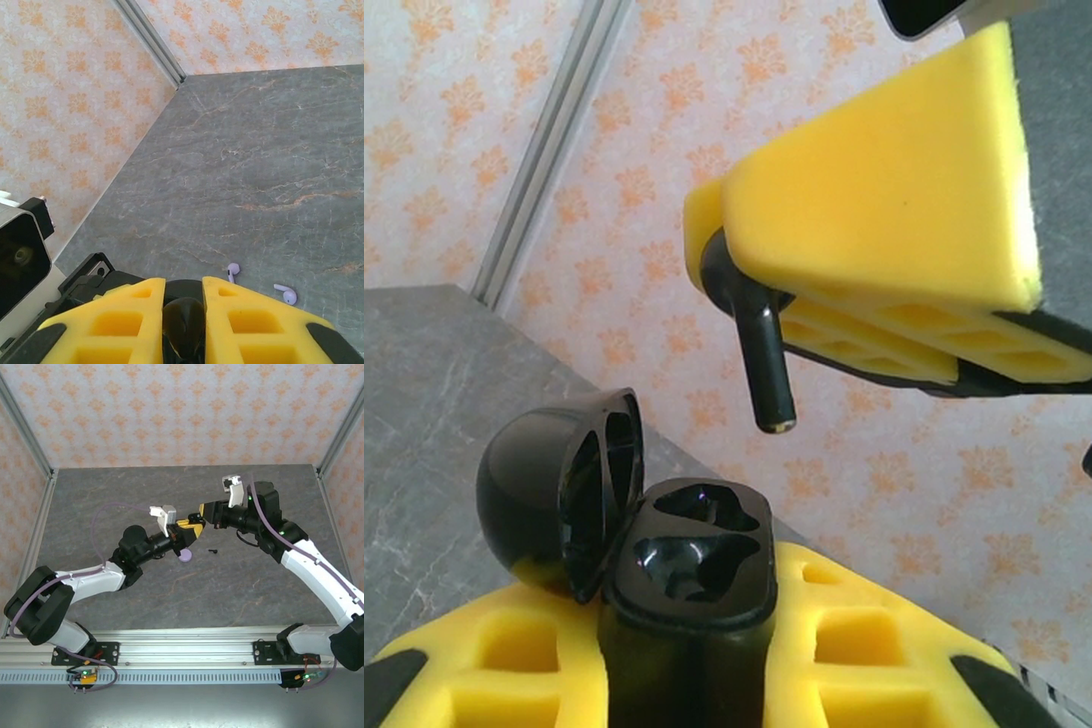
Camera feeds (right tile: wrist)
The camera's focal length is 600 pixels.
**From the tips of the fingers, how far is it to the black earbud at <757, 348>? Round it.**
~0.04 meters.

